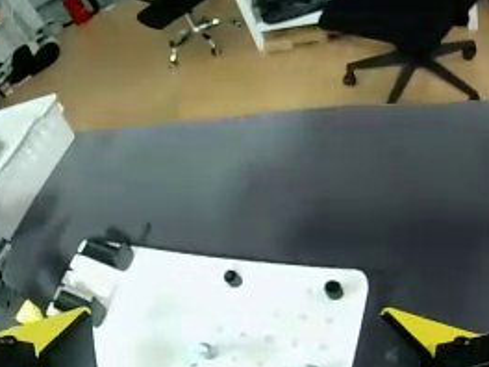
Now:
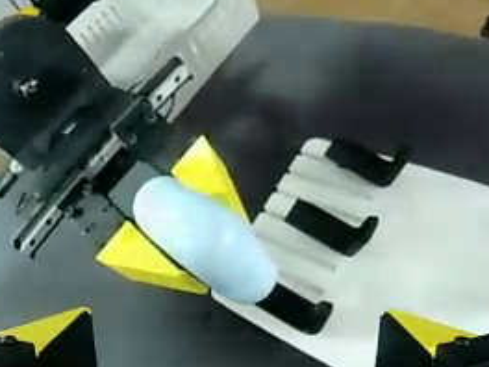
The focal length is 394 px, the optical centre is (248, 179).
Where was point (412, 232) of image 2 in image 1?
[140, 306]
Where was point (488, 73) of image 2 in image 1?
[227, 152]
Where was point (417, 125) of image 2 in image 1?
[160, 215]
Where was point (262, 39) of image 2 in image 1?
[72, 158]
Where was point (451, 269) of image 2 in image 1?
[165, 331]
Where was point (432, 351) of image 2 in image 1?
on the gripper
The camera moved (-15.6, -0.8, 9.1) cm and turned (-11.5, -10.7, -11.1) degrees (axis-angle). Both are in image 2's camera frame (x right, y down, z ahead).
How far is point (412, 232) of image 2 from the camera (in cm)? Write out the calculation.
Same point in image 1: (140, 306)
Lens distortion: too large to triangulate
Depth ≈ 25.2 cm
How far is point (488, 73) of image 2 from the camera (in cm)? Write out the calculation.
Same point in image 1: (227, 152)
Lens distortion: too large to triangulate
Depth ≈ 31.0 cm
